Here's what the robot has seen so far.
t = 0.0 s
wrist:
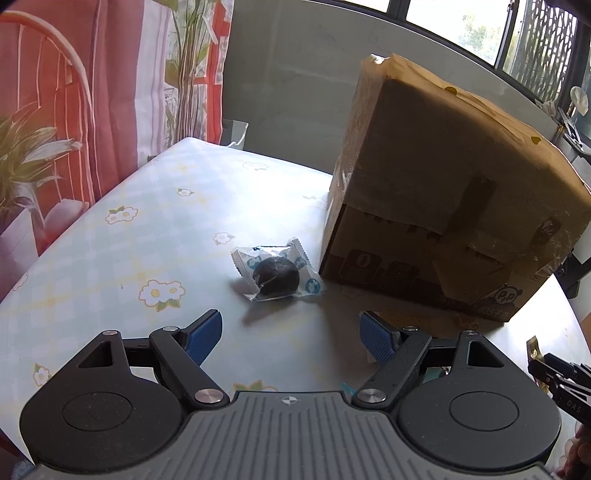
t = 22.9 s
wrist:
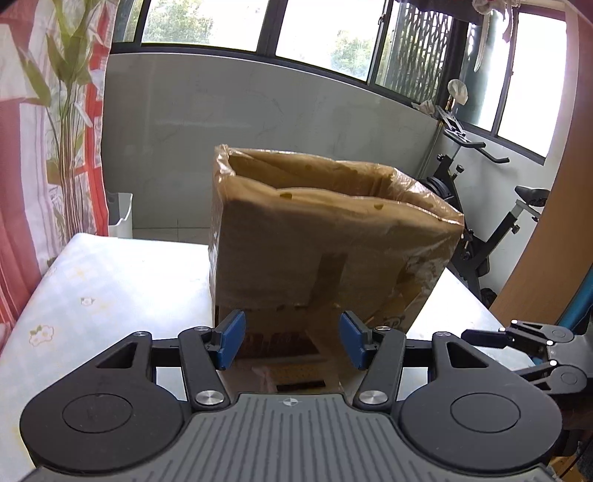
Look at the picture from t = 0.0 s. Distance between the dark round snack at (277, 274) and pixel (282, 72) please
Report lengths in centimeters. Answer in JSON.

{"estimate_cm": 131.6}

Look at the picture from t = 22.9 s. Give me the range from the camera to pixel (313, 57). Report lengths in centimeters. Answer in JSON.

{"estimate_cm": 138.4}

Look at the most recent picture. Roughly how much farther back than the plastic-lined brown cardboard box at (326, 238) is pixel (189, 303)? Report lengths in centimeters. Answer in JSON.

{"estimate_cm": 14.5}

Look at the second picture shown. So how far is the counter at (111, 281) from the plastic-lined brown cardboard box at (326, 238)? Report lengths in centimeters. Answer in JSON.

{"estimate_cm": 36.2}

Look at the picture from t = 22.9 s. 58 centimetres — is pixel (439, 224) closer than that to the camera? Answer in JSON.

{"estimate": true}

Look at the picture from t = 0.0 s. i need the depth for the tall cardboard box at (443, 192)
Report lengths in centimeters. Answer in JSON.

{"estimate_cm": 20.4}

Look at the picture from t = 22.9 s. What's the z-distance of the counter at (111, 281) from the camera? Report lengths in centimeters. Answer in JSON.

{"estimate_cm": 39.0}

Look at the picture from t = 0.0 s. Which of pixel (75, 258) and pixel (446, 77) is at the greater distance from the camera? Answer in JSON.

{"estimate": "pixel (446, 77)"}

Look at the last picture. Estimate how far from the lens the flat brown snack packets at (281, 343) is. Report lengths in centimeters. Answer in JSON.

{"estimate_cm": 33.0}

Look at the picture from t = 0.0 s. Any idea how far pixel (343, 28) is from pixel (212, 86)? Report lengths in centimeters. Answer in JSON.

{"estimate_cm": 88.3}

